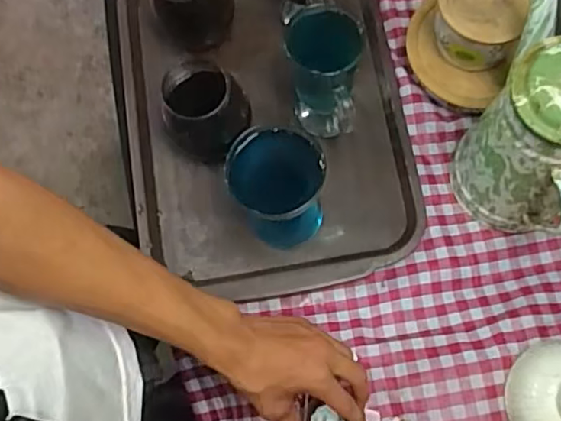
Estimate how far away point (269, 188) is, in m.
0.537
